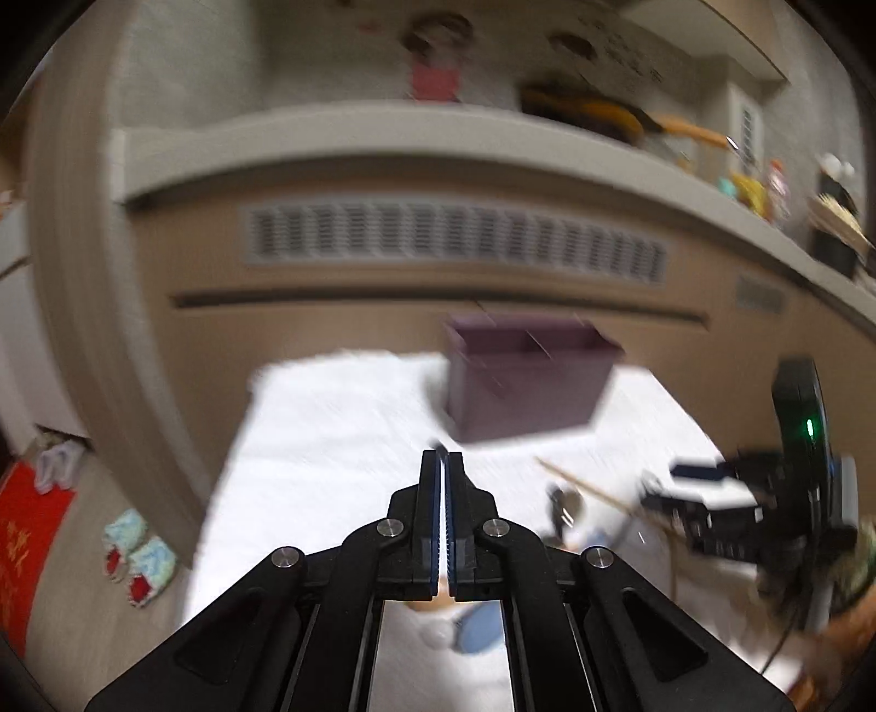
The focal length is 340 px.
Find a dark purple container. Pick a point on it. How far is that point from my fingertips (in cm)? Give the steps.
Where the fingertips would meet: pixel (438, 457), depth ≈ 13.1 cm
Dark purple container: pixel (521, 374), depth ≈ 30.0 cm
Forward = object depth - fingertip depth = 30.0 - 13.1 = 16.9 cm
Right of the fingertips ≈ 7.5 cm
Down from the fingertips ≈ -3.1 cm
Distance = sqrt(forward^2 + right^2 + down^2) = sqrt(16.9^2 + 7.5^2 + (-3.1)^2) = 18.7 cm
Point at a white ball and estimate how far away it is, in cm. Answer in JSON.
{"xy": [439, 633], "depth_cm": 17.9}
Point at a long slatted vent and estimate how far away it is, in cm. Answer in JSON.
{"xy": [372, 228], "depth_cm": 35.5}
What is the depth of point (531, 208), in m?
0.358
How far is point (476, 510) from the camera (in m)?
0.085
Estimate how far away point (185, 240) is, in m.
0.321
